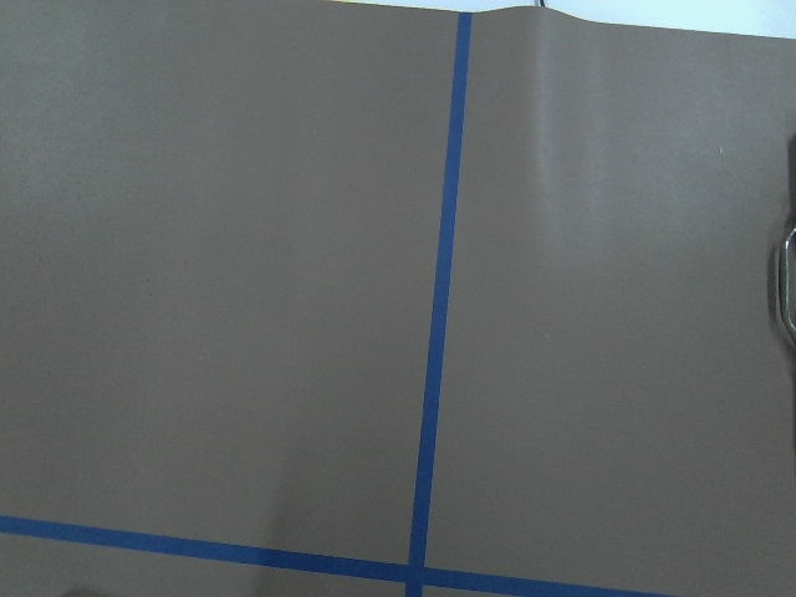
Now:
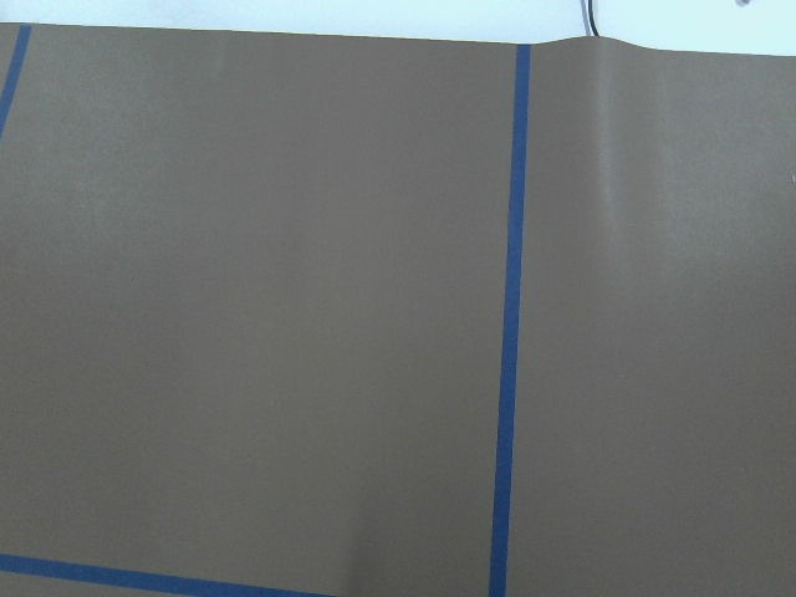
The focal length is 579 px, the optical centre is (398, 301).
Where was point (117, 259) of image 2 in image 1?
[49, 212]
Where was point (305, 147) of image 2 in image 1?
[244, 106]
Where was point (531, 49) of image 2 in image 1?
[472, 17]
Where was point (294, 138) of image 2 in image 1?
[233, 97]
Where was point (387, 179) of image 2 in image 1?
[325, 140]
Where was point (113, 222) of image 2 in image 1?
[47, 175]
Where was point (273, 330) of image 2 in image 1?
[205, 286]
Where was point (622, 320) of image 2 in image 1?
[550, 282]
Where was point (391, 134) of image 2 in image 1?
[331, 96]
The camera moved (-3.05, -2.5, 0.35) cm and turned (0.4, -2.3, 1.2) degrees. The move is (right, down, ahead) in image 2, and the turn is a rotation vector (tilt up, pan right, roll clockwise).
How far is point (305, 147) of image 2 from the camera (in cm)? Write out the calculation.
Match in image 1: (244, 106)
Lens distortion: small
Without the rotation = (244, 106) rotated by (-0.4, 2.3, -1.2) degrees = (265, 115)
Shift in x = 265 - 305 = -40 px
Pixels from centre = 265 - 398 = -133 px
Depth = (focal length · move right - pixels from centre · move ahead) / shift = (579 · (-3.05) - (-133) · 0.35) / (-40) = (-1765.95 - (-46.55)) / (-40) = -1719.4 / (-40) = 43.0 cm
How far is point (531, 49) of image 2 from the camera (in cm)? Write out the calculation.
Match in image 1: (472, 17)
Lens distortion: small
Without the rotation = (472, 17) rotated by (-0.4, 2.3, -1.2) degrees = (490, 19)
Shift in x = 490 - 531 = -41 px
Pixels from centre = 490 - 398 = 92 px
Depth = (focal length · move right - pixels from centre · move ahead) / shift = (579 · (-3.05) - 92 · 0.35) / (-41) = (-1765.95 - 32.2) / (-41) = -1798.15 / (-41) = 43.9 cm
